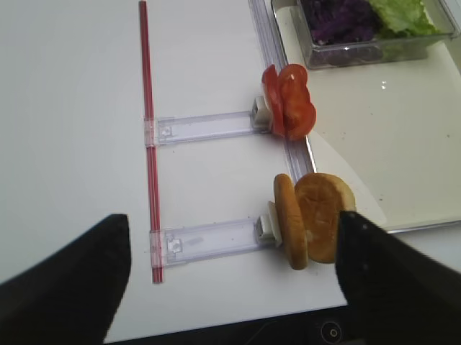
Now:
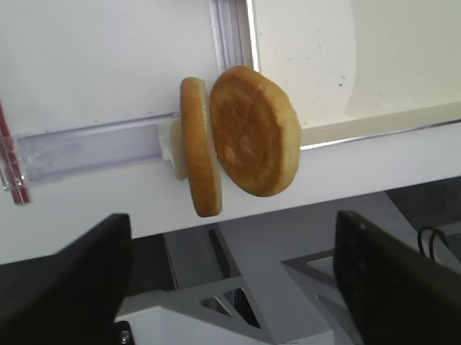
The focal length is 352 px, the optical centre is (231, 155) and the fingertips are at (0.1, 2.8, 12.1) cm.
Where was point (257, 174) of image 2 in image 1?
[330, 237]
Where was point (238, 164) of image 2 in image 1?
[315, 238]
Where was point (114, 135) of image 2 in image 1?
[225, 231]
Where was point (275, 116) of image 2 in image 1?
[335, 187]
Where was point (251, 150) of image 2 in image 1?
[323, 221]
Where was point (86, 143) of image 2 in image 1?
[206, 236]
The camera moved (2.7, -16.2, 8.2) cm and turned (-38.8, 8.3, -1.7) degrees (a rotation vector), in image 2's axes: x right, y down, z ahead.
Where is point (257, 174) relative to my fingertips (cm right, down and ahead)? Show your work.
Same point in image 1: (330, 237)
Lens distortion: small
With the camera's turn undone = (330, 237) rotated by (38.8, -8.3, 1.7) degrees = (282, -11)
Disparity in y = -11 - 174 = -185 px
Pixels from centre = -11 - 155 = -166 px
Depth = (focal length · move down - pixels from centre · move ahead) / disparity = (352 · (-16.2) - (-166) · 8.2) / (-185) = (-5702.4 - (-1361.2)) / (-185) = -4341.2 / (-185) = 23.5 cm
Right of the camera = (x - centre x) · depth / focal length = (257 - 231) · 23.5 / 352 = 1.7 cm
Down from the camera = (y - centre y) · depth / focal length = (174 - 155) · 23.5 / 352 = 1.3 cm
Offset = (right, down, depth) - fingertips = (1.7, 1.3, 23.5) - (0.1, 2.8, 12.1) = (1.6, -1.5, 11.4) cm
Would closing now pinch that exact spot? no
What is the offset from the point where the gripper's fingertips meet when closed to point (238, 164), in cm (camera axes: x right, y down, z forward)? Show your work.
Same point in image 1: (315, 238)
Lens distortion: small
With the camera's turn undone = (315, 238) rotated by (38.8, -8.3, 1.7) degrees = (266, -11)
Disparity in y = -11 - 164 = -175 px
Pixels from centre = -11 - 155 = -166 px
Depth = (focal length · move down - pixels from centre · move ahead) / disparity = (352 · (-16.2) - (-166) · 8.2) / (-175) = (-5702.4 - (-1361.2)) / (-175) = -4341.2 / (-175) = 24.8 cm
Right of the camera = (x - centre x) · depth / focal length = (238 - 231) · 24.8 / 352 = 0.5 cm
Down from the camera = (y - centre y) · depth / focal length = (164 - 155) · 24.8 / 352 = 0.6 cm
Offset = (right, down, depth) - fingertips = (0.5, 0.6, 24.8) - (0.1, 2.8, 12.1) = (0.4, -2.2, 12.7) cm
Would closing now pinch that exact spot? no
